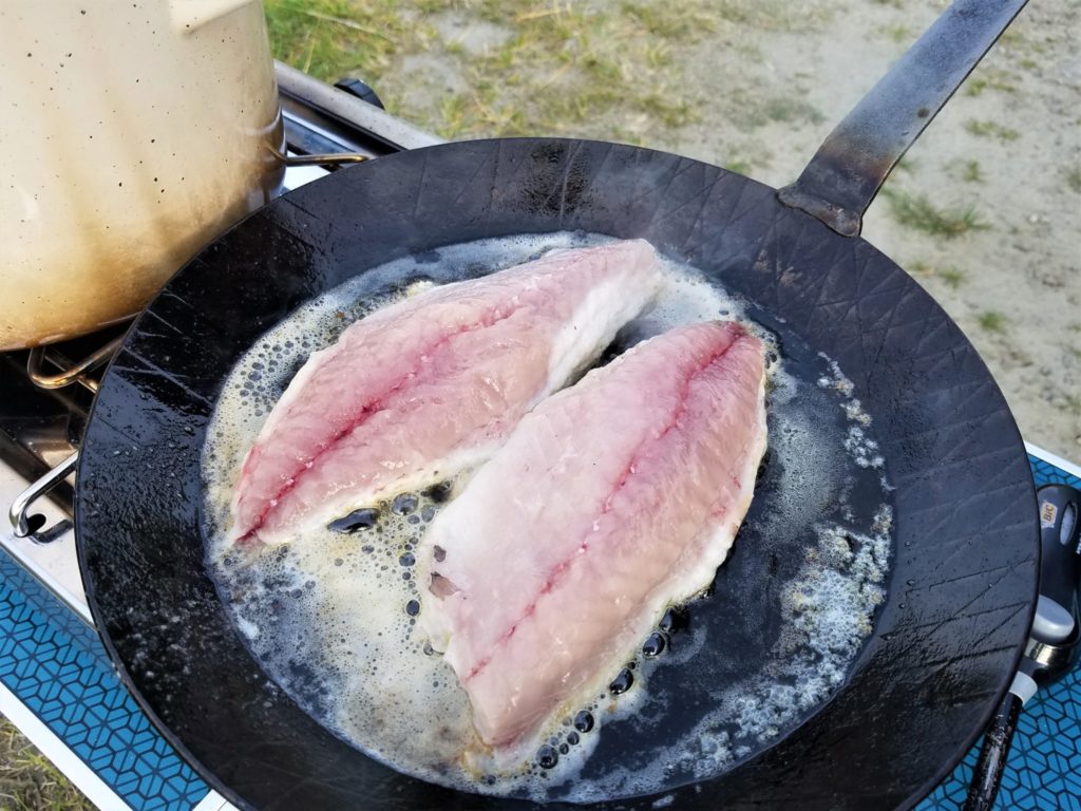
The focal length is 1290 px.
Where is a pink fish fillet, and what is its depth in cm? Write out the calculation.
Position in the image: (592, 527)
Endpoints: (466, 689), (745, 332)
Size in pixels = √((745 − 466)² + (689 − 332)²) = 453 px
Actual size ≈ 13.0 cm
Depth = focal length × actual size ÷ size in pixels = 1290 × 13.0 ÷ 453 = 37.0 cm
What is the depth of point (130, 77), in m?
0.343
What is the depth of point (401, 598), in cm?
37.1
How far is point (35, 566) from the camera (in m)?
0.375
